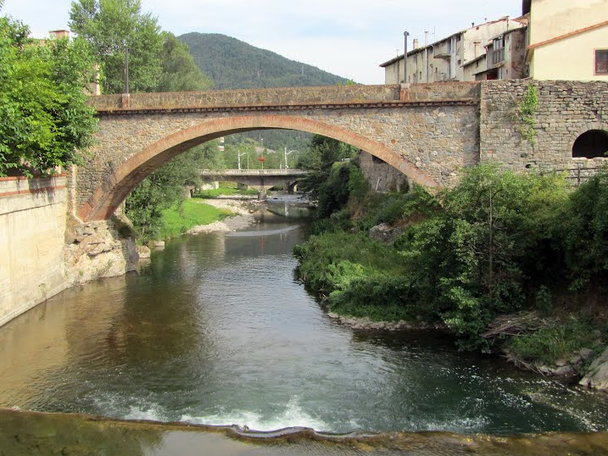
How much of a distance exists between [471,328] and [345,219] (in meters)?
18.2

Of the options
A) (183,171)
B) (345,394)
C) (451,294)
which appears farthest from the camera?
(183,171)

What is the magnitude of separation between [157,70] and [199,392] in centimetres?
2499

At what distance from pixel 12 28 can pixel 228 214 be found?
2641 centimetres

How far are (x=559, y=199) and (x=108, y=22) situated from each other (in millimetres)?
26575

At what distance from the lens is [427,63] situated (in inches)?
1498

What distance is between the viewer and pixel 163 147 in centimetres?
2031

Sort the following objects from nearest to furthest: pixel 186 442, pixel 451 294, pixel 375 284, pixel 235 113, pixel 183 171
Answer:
pixel 186 442
pixel 451 294
pixel 375 284
pixel 235 113
pixel 183 171

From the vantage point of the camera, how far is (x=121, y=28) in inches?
1260

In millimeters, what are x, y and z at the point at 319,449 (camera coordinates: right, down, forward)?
(218, 3207, 8870)

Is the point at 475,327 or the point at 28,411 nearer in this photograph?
the point at 28,411

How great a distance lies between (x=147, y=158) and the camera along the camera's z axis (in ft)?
67.1

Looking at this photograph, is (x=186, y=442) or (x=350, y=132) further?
(x=350, y=132)

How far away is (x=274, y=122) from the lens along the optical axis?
64.0 feet

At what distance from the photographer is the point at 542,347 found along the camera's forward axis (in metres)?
12.1

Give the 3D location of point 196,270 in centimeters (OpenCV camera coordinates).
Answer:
(-414, 163, 2312)

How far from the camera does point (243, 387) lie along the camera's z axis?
11596 mm

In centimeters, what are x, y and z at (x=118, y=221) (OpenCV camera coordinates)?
(-729, -26, 2347)

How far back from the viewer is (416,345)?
1387 cm

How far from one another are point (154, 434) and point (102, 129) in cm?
1401

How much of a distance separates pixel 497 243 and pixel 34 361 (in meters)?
10.5

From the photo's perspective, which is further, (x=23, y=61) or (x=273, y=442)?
(x=23, y=61)

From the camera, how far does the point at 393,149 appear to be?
18.7 metres
